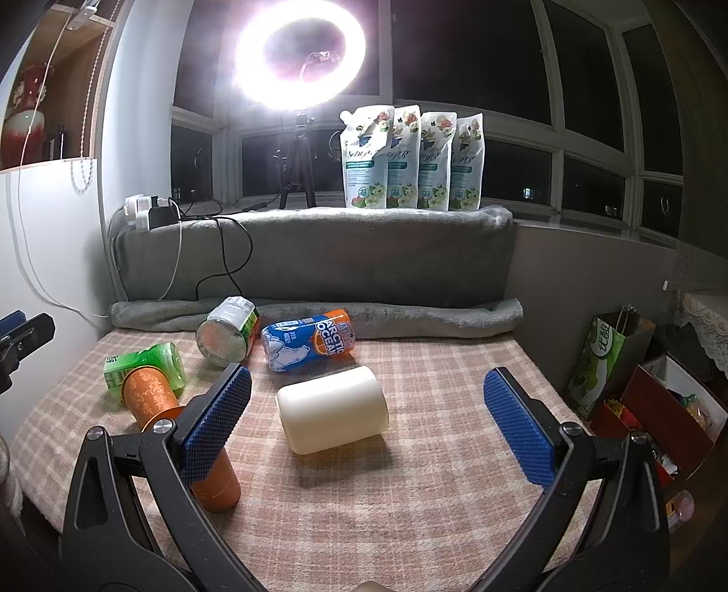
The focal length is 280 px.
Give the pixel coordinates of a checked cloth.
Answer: (432, 501)
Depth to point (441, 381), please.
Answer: approximately 0.348 m
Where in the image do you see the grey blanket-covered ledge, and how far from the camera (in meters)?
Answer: (319, 254), 0.458 m
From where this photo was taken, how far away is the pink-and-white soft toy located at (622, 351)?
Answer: There isn't a pink-and-white soft toy in this view.
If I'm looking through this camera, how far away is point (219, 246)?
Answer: approximately 0.449 m
